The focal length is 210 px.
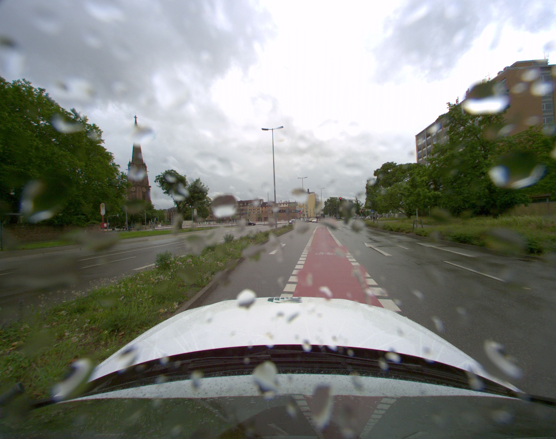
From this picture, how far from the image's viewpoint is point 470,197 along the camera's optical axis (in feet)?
81.6

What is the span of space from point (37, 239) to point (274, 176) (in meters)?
32.2

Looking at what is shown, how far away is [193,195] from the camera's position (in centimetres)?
3803

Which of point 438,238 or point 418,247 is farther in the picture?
point 438,238

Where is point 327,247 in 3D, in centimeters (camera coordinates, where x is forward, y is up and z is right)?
(1119, -155, 243)

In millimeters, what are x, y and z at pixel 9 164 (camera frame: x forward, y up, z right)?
(19734, 5032, -25814)

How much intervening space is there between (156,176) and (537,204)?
183ft

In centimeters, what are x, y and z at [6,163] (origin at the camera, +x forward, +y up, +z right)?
(2025, 531, -2677)

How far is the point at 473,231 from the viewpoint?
1080 centimetres

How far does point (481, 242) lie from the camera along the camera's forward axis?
967cm

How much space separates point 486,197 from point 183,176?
142 ft

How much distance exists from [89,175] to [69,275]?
2776 centimetres

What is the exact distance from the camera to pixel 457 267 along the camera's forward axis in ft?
20.4

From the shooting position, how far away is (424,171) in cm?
2903

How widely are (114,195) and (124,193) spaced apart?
2514 millimetres

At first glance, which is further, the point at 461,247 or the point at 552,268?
the point at 461,247

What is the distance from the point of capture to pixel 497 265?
21.0 ft

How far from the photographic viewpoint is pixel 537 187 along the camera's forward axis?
1781cm

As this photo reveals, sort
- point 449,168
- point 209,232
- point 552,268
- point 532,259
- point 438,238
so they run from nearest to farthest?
point 552,268 → point 532,259 → point 438,238 → point 449,168 → point 209,232

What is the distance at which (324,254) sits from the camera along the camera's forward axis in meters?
9.05

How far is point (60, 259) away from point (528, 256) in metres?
22.1

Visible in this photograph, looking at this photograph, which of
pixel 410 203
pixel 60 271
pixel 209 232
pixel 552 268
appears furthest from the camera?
pixel 209 232

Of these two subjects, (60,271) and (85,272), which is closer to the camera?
(85,272)
